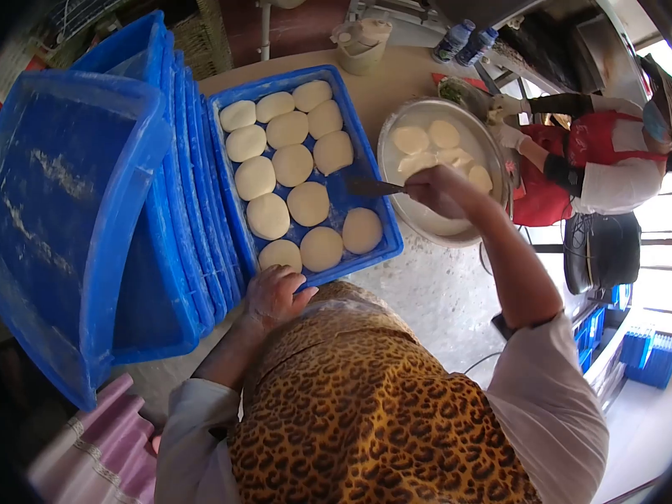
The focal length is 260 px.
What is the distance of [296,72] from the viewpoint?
475 mm

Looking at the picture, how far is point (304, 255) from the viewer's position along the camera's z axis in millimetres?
541

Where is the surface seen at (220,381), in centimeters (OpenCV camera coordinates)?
(-17.5, 19.5, 32.6)

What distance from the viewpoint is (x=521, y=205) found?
0.767 metres

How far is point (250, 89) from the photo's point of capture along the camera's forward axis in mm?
474

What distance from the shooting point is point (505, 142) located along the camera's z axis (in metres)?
0.631

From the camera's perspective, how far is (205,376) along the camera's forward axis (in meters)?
0.328

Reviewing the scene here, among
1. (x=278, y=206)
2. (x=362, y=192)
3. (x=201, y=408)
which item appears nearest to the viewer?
(x=201, y=408)

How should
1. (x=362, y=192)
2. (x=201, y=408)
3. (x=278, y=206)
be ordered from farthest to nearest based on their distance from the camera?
1. (x=278, y=206)
2. (x=362, y=192)
3. (x=201, y=408)

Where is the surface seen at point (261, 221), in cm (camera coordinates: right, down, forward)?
(-15.4, -6.2, 51.4)

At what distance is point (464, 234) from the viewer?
1.781ft

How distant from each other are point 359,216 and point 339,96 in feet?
0.942

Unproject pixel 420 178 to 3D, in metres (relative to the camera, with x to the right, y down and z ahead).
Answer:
(0.134, -0.117, 0.386)

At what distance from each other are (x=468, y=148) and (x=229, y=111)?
2.119ft

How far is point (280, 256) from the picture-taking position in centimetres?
52.5

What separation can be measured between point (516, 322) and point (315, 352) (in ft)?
0.971

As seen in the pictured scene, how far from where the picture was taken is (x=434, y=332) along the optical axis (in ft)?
4.857

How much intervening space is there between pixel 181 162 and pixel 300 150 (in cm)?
30.1

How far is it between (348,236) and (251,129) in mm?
327

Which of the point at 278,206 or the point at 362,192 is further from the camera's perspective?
the point at 278,206

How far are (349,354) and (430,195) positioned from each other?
0.860ft
